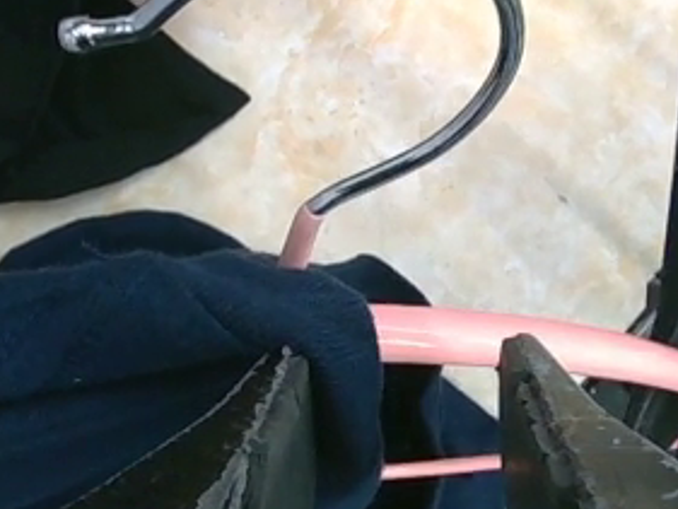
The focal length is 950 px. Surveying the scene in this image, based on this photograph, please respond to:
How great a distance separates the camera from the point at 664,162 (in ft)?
2.052

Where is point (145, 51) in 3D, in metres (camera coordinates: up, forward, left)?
(0.117, 0.553, 0.111)

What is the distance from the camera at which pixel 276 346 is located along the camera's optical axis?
0.141 m

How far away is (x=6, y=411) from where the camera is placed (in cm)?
15.5

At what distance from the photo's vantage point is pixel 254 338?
0.481ft

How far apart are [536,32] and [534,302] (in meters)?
0.193

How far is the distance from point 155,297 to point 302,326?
0.024 metres

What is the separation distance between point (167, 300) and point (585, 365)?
101 millimetres

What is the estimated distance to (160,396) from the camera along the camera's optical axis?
0.512 feet

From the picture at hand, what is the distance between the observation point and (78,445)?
0.157 m

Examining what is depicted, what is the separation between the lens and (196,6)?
1.911 ft

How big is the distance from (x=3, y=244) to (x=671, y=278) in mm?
374

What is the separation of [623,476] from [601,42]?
604 millimetres

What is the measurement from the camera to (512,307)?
56.6 cm

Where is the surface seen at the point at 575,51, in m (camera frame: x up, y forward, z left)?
(0.140, 0.638, -0.163)

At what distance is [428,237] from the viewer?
0.569 m

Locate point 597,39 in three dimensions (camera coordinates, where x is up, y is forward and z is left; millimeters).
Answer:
(150, 646, -181)

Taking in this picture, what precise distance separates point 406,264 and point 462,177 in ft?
0.231
